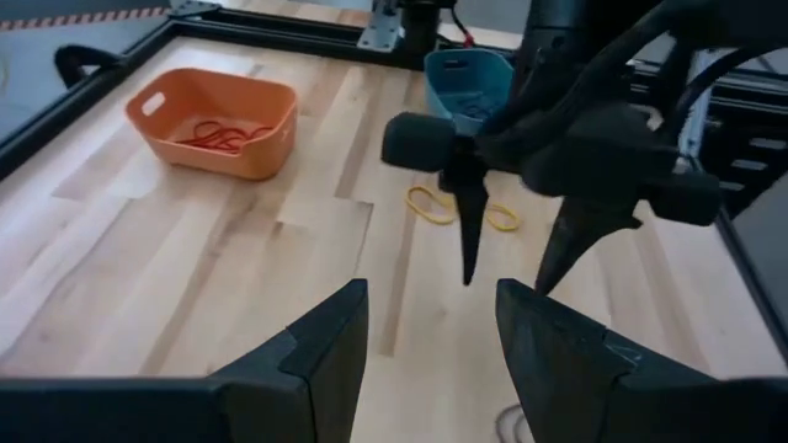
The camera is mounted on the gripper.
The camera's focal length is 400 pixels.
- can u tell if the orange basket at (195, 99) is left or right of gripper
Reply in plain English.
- To reach the orange basket at (195, 99), the hand has to go left.
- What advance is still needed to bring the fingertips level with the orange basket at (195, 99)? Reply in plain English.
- Moving straight along its axis, the tool tip reaches the level of the orange basket at (195, 99) after 0.375 metres.
